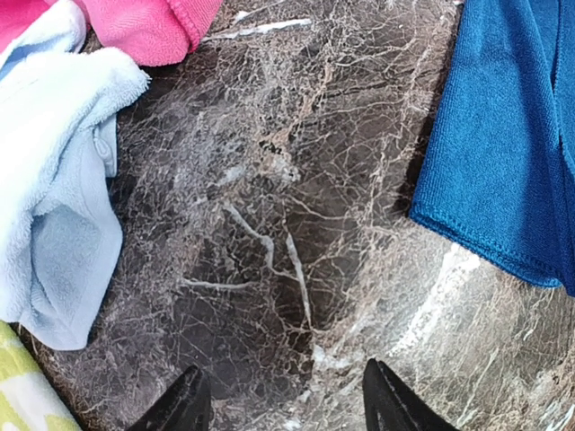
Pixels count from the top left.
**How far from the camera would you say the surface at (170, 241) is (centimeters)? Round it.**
15 centimetres

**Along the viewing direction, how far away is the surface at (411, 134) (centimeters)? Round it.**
14 centimetres

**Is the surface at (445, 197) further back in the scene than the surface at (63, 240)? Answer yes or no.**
No

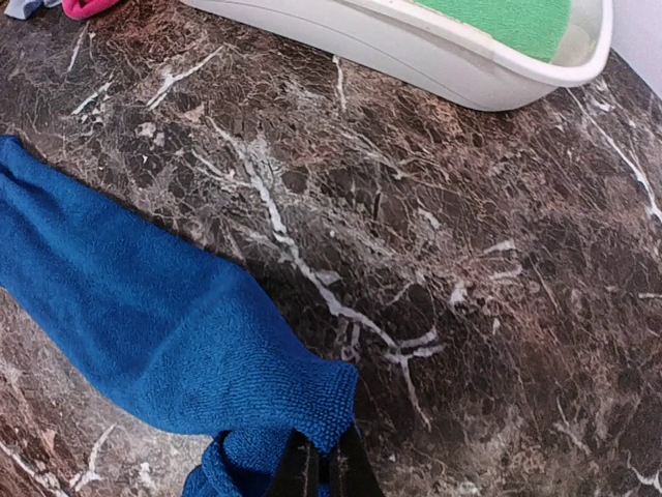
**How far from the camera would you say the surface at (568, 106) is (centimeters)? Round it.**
22 centimetres

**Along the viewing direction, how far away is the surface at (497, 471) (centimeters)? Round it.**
17 centimetres

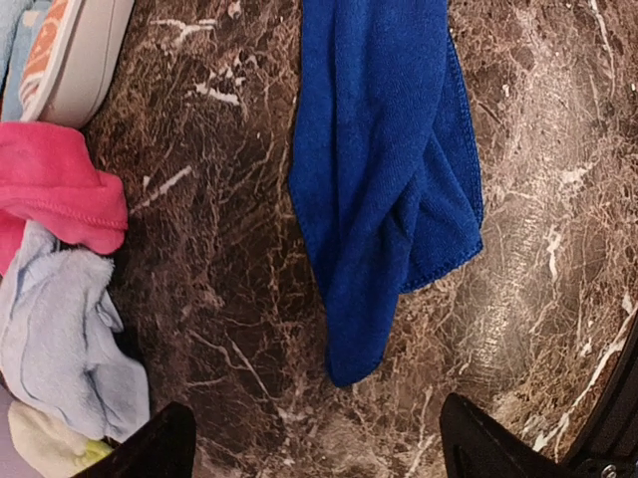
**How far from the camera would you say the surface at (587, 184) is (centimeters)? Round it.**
16 centimetres

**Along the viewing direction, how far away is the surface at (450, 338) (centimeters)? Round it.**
18 centimetres

